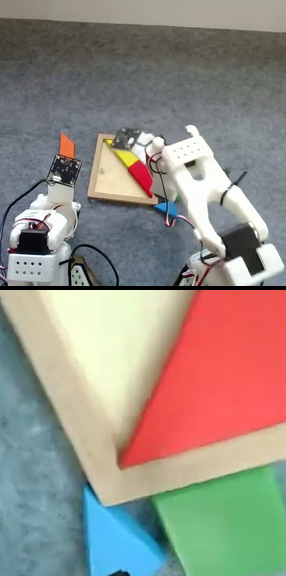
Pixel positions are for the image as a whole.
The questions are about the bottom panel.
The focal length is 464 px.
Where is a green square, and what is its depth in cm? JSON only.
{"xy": [226, 526], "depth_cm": 13.7}
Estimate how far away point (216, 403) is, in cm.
12.0
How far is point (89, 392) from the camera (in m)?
0.12
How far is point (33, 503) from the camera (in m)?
0.15
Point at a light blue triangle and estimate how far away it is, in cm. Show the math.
Pixel: (111, 540)
Edge pixels: (84, 535), (153, 535)
Size in the image = 153 - 84 = 69 px
Real size: about 2.2 cm
Depth = focal length * real size / size in the image = 464 * 2.2 / 69 = 14.8 cm
